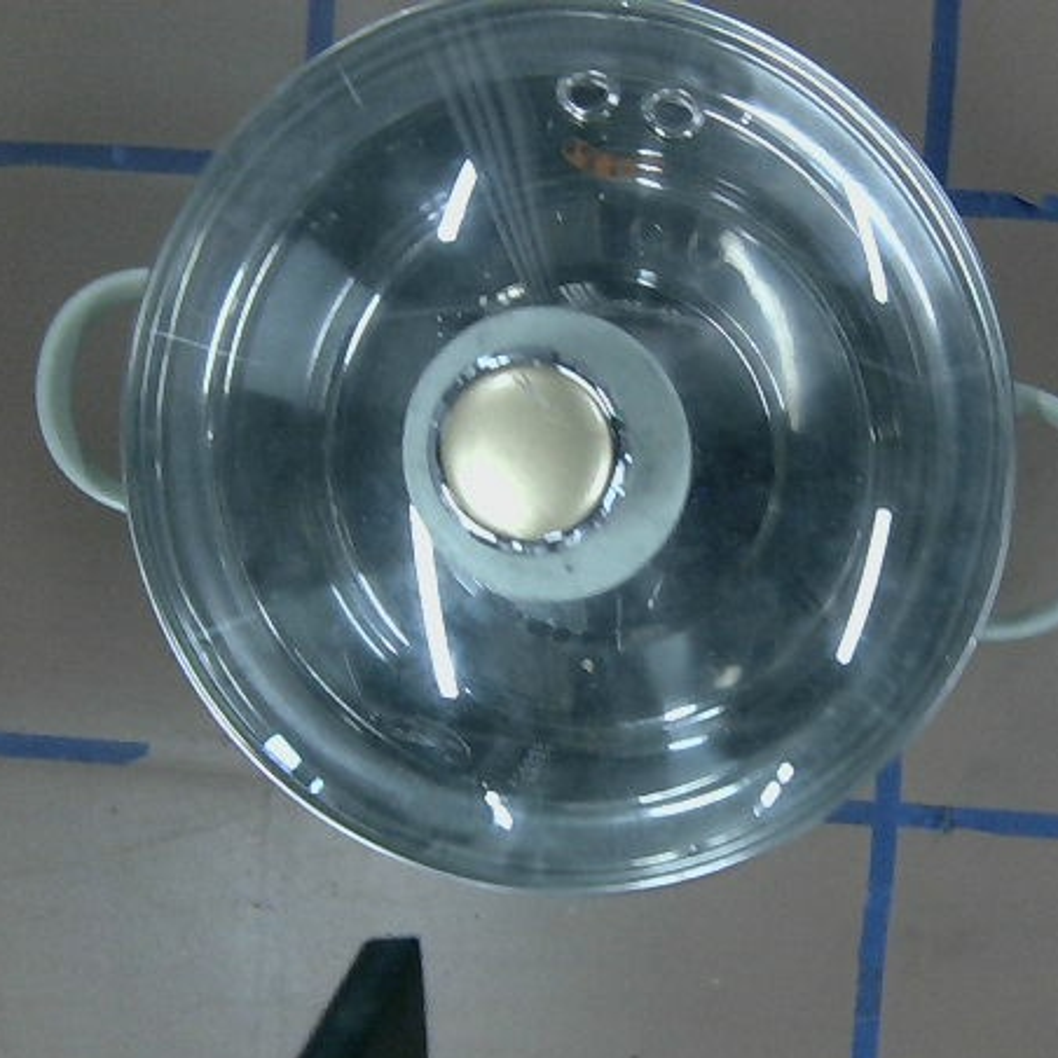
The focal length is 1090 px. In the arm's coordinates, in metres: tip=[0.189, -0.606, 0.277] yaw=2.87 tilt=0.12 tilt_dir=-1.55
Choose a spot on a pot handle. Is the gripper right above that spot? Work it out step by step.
Pot handle: pixel (113, 291)
Spot straight below the gripper: (729, 763)
Error right in the image ≈ -0.171 m
Error up in the image ≈ 0.138 m
Image right, in the arm's axes = (cos(yaw), sin(yaw)) = (cos(2.87), sin(2.87)) = (-0.963, 0.268)
Image up, in the arm's axes = (-sin(yaw), cos(yaw)) = (-0.268, -0.963)
Move = error right × image right + error up × image up = -0.171 × (-0.963, 0.268) + 0.138 × (-0.268, -0.963) = (0.128, -0.179) m
Target = tip + move = (0.189, -0.606) + (0.128, -0.179) = (0.317, -0.785) m
Distance to move = √(0.128² + (-0.179)²) = 0.220 m
Lined up (within 0.02 m)? 0.220 ≥ 0.02, so no
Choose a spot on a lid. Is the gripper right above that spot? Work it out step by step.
Lid: pixel (572, 396)
Spot straight below the gripper: (729, 763)
Error right in the image ≈ -0.032 m
Error up in the image ≈ 0.093 m
Image right, in the arm's axes = (cos(yaw), sin(yaw)) = (cos(2.87), sin(2.87)) = (-0.963, 0.268)
Image up, in the arm's axes = (-sin(yaw), cos(yaw)) = (-0.268, -0.963)
Move = error right × image right + error up × image up = -0.032 × (-0.963, 0.268) + 0.093 × (-0.268, -0.963) = (0.006, -0.098) m
Target = tip + move = (0.189, -0.606) + (0.006, -0.098) = (0.195, -0.704) m
Distance to move = √(0.006² + (-0.098)²) = 0.098 m
Lined up (within 0.02 m)? 0.098 ≥ 0.02, so no
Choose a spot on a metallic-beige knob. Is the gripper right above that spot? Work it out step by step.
Metallic-beige knob: pixel (525, 434)
Spot straight below the gripper: (729, 763)
Error right in the image ≈ -0.043 m
Error up in the image ≈ 0.086 m
Image right, in the arm's axes = (cos(yaw), sin(yaw)) = (cos(2.87), sin(2.87)) = (-0.963, 0.268)
Image up, in the arm's axes = (-sin(yaw), cos(yaw)) = (-0.268, -0.963)
Move = error right × image right + error up × image up = -0.043 × (-0.963, 0.268) + 0.086 × (-0.268, -0.963) = (0.018, -0.094) m
Target = tip + move = (0.189, -0.606) + (0.018, -0.094) = (0.207, -0.700) m
Distance to move = √(0.018² + (-0.094)²) = 0.096 m
Lined up (within 0.02 m)? 0.096 ≥ 0.02, so no
